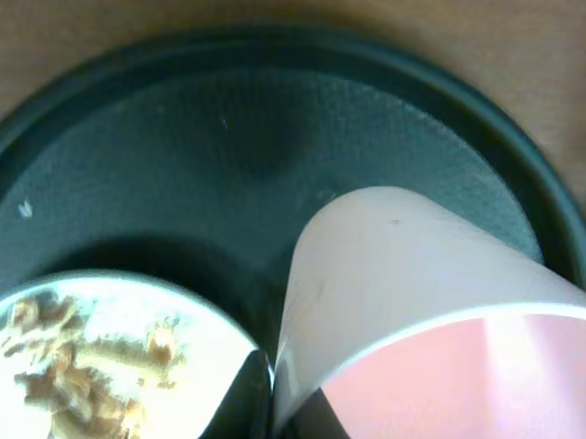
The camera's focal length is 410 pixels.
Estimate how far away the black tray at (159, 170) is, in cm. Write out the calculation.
Physical size ≈ 15.9 cm
Opposite edges: (210, 31), (258, 341)
Size in the image = √((258 - 210)² + (341 - 31)²) = 314 px
Distance = focal length · physical size / size in the image = 410 · 15.9 / 314 = 20.8 cm
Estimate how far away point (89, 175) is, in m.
0.199
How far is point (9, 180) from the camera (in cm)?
19.7
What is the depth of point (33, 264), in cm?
21.1
